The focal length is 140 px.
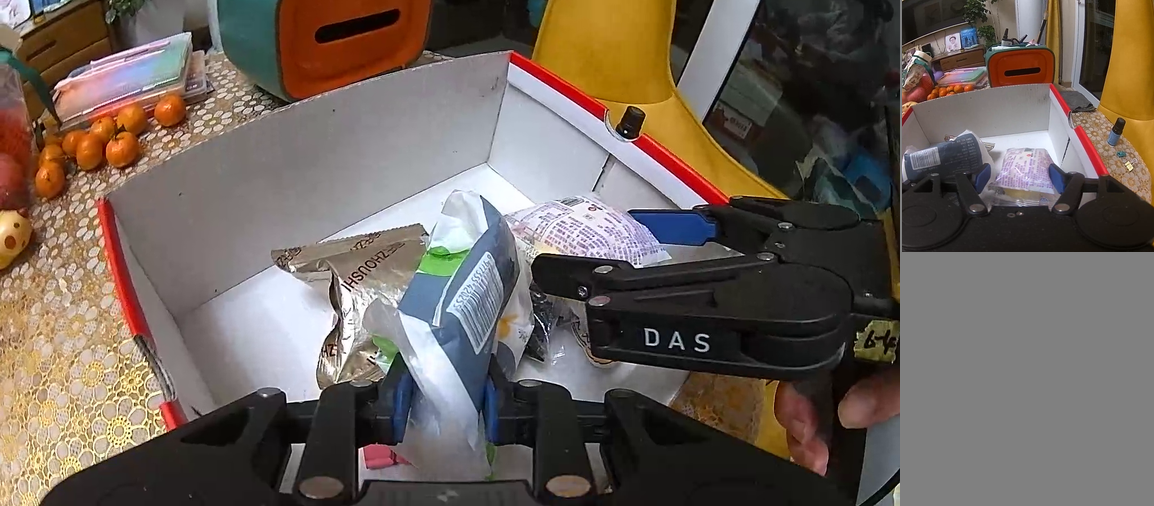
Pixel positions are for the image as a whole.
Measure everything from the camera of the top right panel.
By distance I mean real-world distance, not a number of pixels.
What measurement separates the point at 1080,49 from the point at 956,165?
1455 millimetres

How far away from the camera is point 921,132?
0.243 m

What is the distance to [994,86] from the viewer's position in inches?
14.54

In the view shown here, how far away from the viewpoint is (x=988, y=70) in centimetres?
34.0

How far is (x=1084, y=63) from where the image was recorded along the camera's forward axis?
1.306 meters

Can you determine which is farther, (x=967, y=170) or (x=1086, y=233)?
(x=967, y=170)

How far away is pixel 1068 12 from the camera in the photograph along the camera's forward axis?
1.048m

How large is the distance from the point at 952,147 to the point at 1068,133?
0.446 feet

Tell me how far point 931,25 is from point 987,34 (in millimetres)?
770

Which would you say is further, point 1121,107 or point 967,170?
point 1121,107

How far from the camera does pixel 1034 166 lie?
132 mm

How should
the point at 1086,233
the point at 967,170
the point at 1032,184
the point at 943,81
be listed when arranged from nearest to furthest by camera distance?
the point at 1086,233, the point at 1032,184, the point at 967,170, the point at 943,81

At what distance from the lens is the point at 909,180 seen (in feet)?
0.298

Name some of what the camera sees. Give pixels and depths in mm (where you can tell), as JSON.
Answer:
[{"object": "small blue bottle", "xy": [1115, 132], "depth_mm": 249}, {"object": "yellow chair", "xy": [1139, 77]}, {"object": "purple-printed clear packet", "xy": [1025, 168]}]

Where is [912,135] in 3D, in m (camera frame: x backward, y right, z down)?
(-0.208, -0.218, 0.015)

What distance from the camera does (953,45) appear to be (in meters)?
1.447

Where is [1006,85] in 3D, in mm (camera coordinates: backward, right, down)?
(-378, -56, -110)

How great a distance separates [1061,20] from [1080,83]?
2.307ft
